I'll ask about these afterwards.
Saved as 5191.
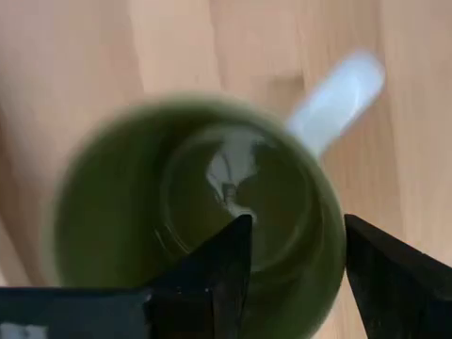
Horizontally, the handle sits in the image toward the right.
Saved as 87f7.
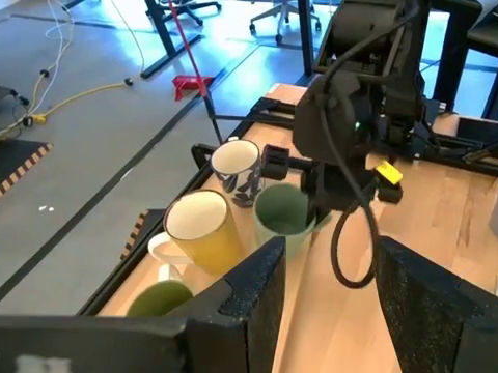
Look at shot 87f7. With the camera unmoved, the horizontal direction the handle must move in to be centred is right.
